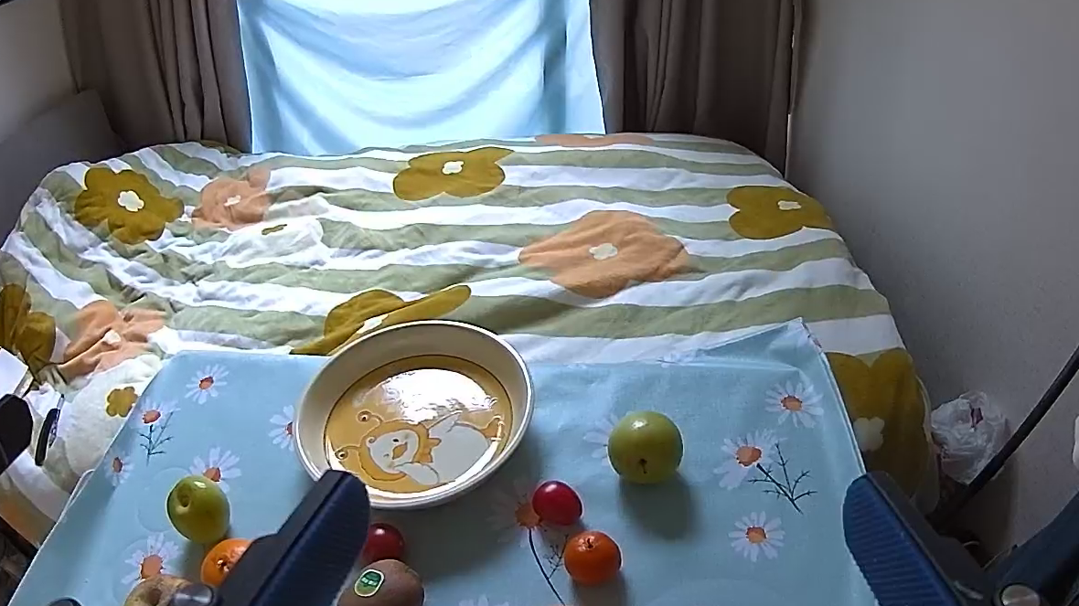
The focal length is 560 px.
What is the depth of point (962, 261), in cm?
84.3
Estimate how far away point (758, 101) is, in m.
1.49
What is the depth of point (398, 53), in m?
1.45
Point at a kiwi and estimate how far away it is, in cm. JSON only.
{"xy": [381, 600], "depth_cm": 29.3}
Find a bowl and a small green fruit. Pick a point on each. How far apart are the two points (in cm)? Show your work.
Bowl: at (421, 411), depth ~ 45.3 cm
Small green fruit: at (646, 444), depth ~ 38.9 cm
Gap in the image plane ~ 18.3 cm
Depth gap = 45.3 - 38.9 = 6.4 cm
Distance = sqrt(gap in the image plane**2 + depth gap**2) = sqrt(18.3**2 + 6.4**2) = 19.4 cm
